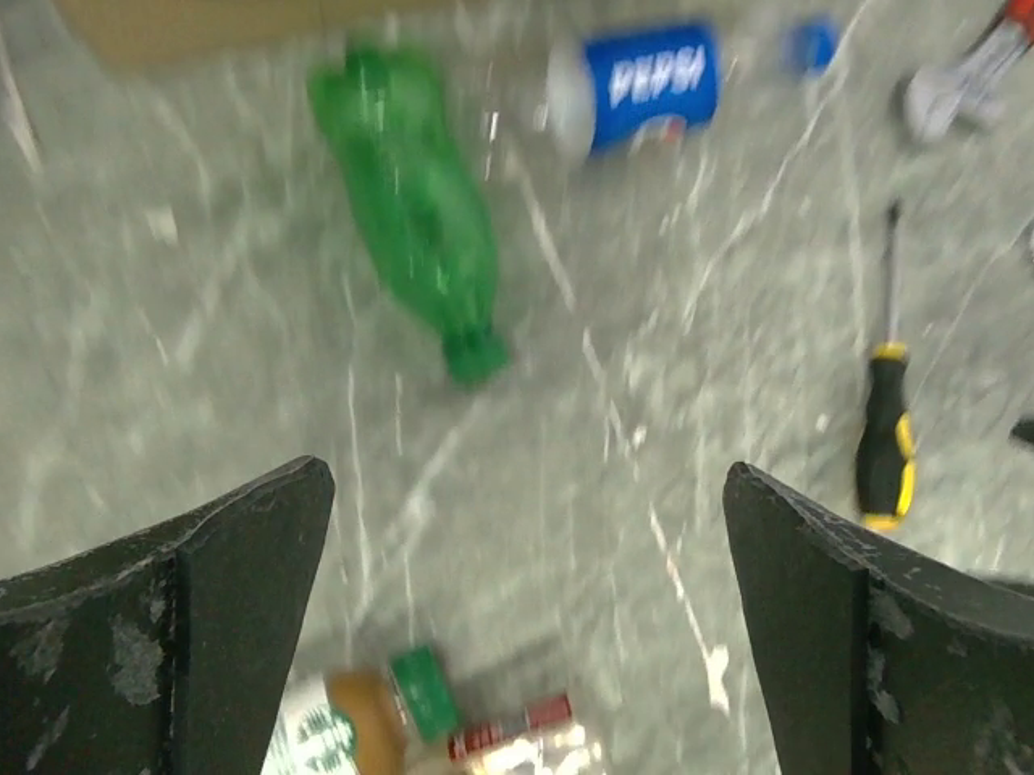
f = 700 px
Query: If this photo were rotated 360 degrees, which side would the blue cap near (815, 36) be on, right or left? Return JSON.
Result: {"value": "right"}
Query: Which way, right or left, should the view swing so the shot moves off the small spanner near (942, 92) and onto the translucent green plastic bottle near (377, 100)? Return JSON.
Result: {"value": "left"}
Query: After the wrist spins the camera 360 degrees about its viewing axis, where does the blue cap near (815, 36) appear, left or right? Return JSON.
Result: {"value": "right"}
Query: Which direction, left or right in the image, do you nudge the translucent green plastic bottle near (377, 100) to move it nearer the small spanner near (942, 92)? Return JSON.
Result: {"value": "right"}
